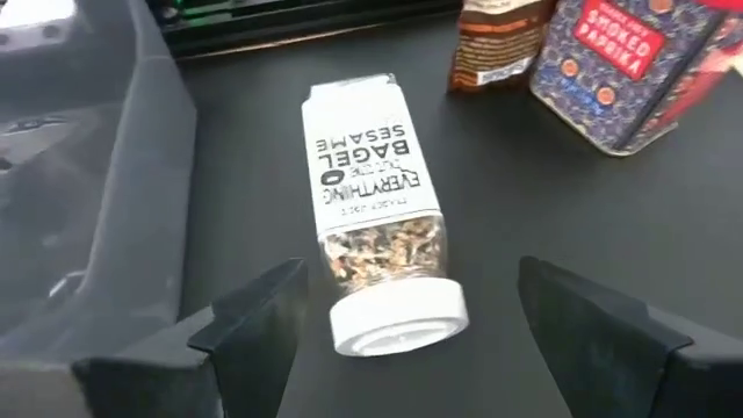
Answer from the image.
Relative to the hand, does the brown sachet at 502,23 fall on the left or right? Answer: Right.
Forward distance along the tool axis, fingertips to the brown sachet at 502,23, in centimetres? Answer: 9.3 centimetres.
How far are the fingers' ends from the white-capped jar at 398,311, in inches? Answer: 0.4 inches.
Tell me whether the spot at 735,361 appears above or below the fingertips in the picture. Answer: Below.
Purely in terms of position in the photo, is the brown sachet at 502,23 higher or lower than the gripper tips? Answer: Higher.
